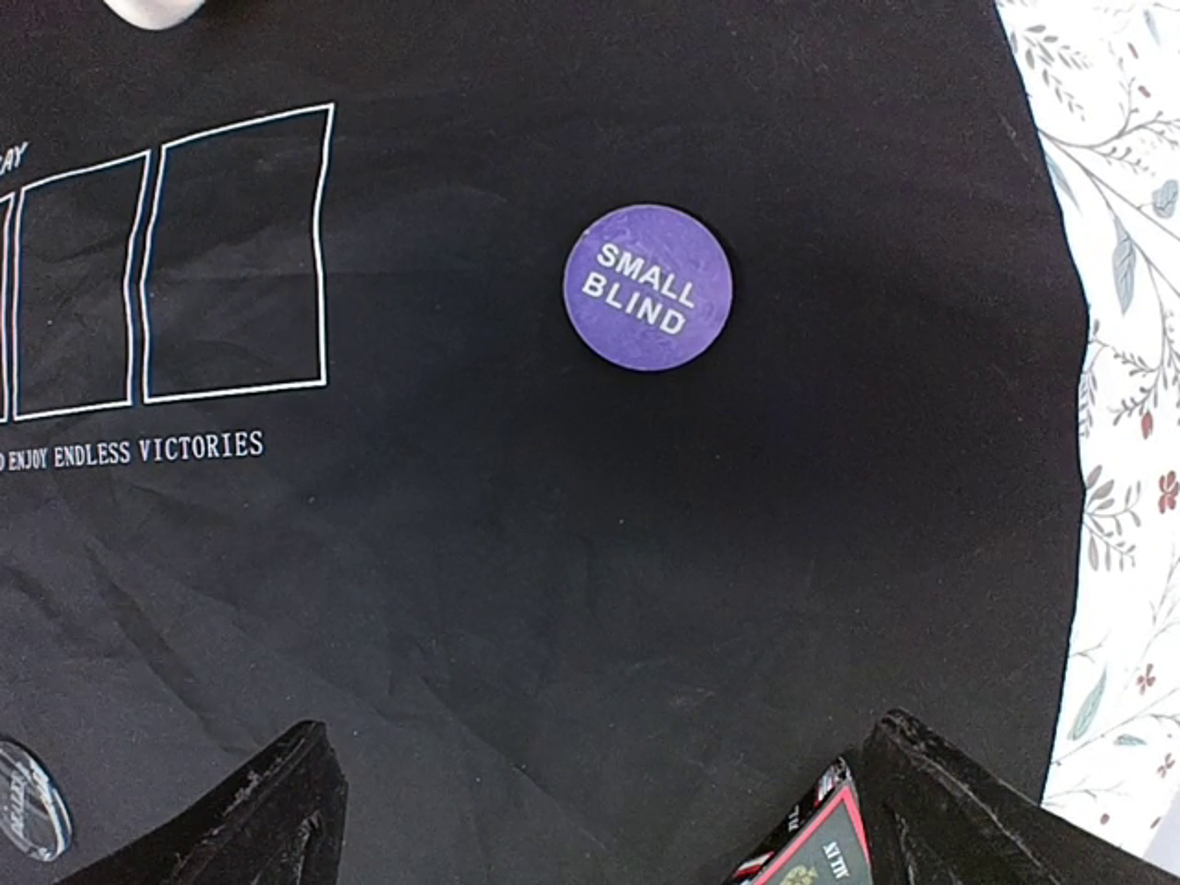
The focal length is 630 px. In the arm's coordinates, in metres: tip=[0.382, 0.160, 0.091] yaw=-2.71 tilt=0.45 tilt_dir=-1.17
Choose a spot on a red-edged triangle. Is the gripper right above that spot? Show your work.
Red-edged triangle: at (812, 852)
Where the gripper would land: (595, 625)
Offset right in the image ~ 0.070 m
Offset up in the image ~ -0.085 m
Image right, in the arm's axes = (cos(yaw), sin(yaw)) = (cos(-2.71), sin(-2.71)) = (-0.908, -0.418)
Image up, in the arm's axes = (-sin(yaw), cos(yaw)) = (0.418, -0.908)
Move = offset right * image right + offset up * image up = 0.070 * (-0.908, -0.418) + (-0.085) * (0.418, -0.908) = (-0.099, 0.048) m
Goal = tip + move = (0.382, 0.160) + (-0.099, 0.048) = (0.283, 0.208) m
Distance to move = sqrt((-0.099)**2 + 0.048**2) = 0.110 m
Lined up (within 0.02 m)? 0.110 >= 0.02, so no
